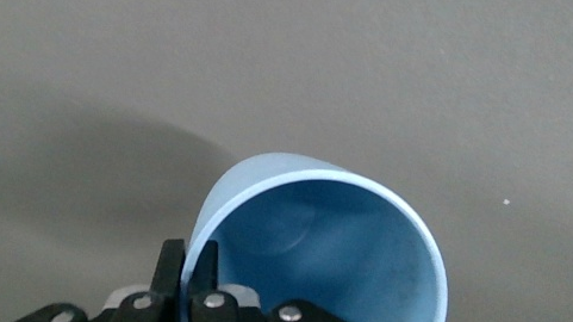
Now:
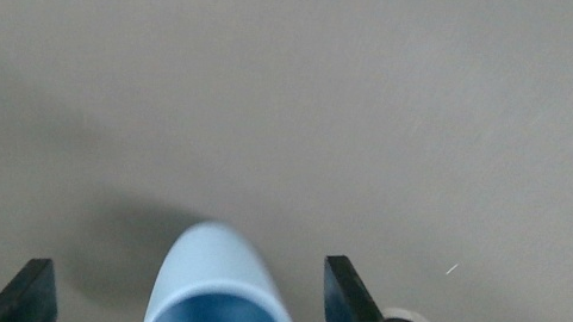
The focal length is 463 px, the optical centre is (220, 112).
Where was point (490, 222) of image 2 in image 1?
[541, 139]
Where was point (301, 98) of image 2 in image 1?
[312, 29]
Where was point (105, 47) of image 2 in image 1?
[80, 4]
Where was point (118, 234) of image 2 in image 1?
[130, 217]
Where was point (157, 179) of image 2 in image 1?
[164, 147]
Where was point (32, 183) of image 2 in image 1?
[23, 174]
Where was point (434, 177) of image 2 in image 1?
[472, 97]
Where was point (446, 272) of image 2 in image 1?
[500, 202]
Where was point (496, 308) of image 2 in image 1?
[560, 234]
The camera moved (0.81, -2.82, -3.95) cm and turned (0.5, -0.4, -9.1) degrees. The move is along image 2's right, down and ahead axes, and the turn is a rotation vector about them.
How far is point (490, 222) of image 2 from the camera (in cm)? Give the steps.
Match in image 1: (541, 139)
Lens distortion: small
Without the rotation = (541, 139) rotated by (-0.5, 0.4, 9.1) degrees = (537, 194)
Parallax in x = 537 − 490 = 47 px
Pixels from centre = 537 − 220 = 317 px
Depth = (focal length × move right − pixels from centre × move ahead) ÷ parallax = (463 × 0.81 − 317 × (-3.95)) ÷ 47 = (375.03 − (-1252.15)) ÷ 47 = 1627.18 ÷ 47 = 34.6 cm
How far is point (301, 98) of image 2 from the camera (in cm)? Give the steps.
Match in image 1: (312, 29)
Lens distortion: small
Without the rotation = (312, 29) rotated by (-0.5, 0.4, 9.1) degrees = (327, 49)
Parallax in y = 49 − 98 = -49 px
Pixels from centre = 49 − 112 = -63 px
Depth = (focal length × move down − pixels from centre × move ahead) ÷ parallax = (463 × (-2.82) − (-63) × (-3.95)) ÷ (-49) = (-1305.66 − 248.85) ÷ (-49) = -1554.51 ÷ (-49) = 31.7 cm
